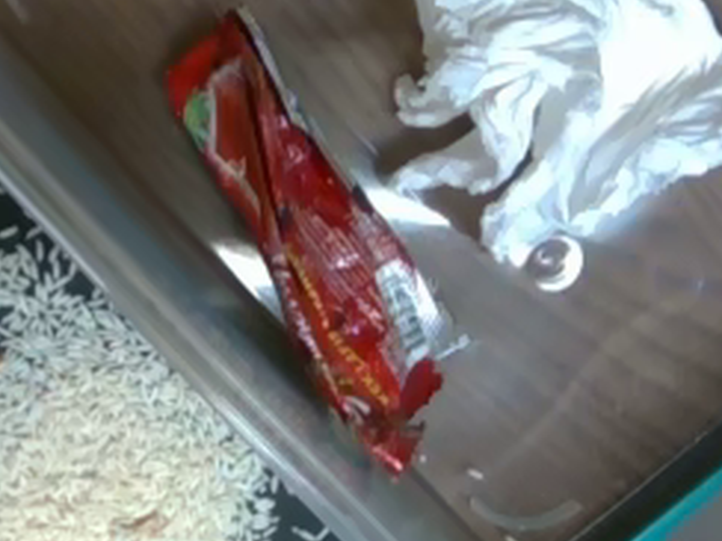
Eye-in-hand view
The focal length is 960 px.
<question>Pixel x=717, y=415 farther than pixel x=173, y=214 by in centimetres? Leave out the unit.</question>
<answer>5.3</answer>
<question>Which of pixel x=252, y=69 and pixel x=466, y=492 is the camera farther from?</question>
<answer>pixel x=466, y=492</answer>
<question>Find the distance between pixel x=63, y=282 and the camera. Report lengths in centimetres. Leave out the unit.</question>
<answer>29.5</answer>
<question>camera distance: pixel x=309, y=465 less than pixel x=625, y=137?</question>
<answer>yes</answer>
